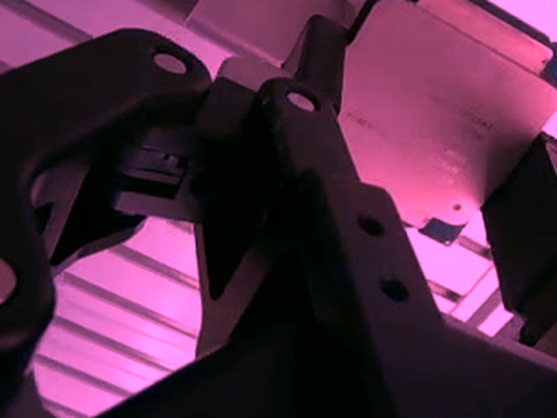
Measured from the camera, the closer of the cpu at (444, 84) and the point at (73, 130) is the point at (73, 130).
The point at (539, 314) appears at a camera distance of 120 mm.
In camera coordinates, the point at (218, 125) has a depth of 108 mm.
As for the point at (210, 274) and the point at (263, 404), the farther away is the point at (210, 274).
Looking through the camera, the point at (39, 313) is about 66 mm away.
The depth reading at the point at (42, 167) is 82 mm.
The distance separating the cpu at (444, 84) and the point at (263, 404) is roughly 84 mm.
